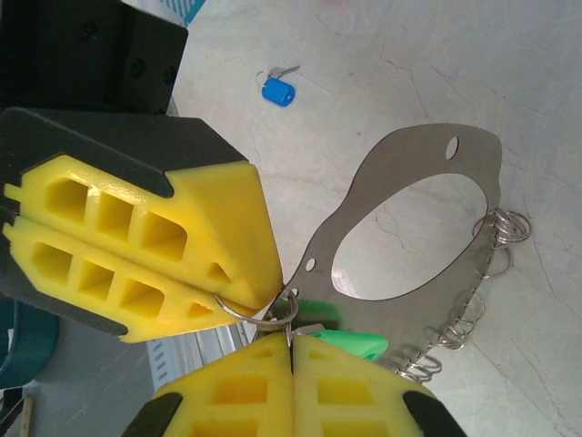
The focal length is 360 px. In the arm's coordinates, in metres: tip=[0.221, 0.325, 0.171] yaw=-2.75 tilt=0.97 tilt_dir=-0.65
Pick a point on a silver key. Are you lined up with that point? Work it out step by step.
Silver key: at (277, 72)
Spot straight below the gripper: (449, 346)
Error right in the picture ≈ -0.130 m
Error up in the picture ≈ 0.272 m
Picture right, in the arm's axes = (cos(yaw), sin(yaw)) = (cos(-2.75), sin(-2.75)) = (-0.924, -0.382)
Picture up, in the arm's axes = (-sin(yaw), cos(yaw)) = (0.382, -0.924)
Move = error right * picture right + error up * picture up = -0.130 * (-0.924, -0.382) + 0.272 * (0.382, -0.924) = (0.224, -0.202) m
New position = tip + move = (0.221, 0.325) + (0.224, -0.202) = (0.445, 0.123) m
Distance to move = sqrt(0.224^2 + (-0.202)^2) = 0.302 m
Lined up (within 0.02 m)? 0.302 >= 0.02, so no
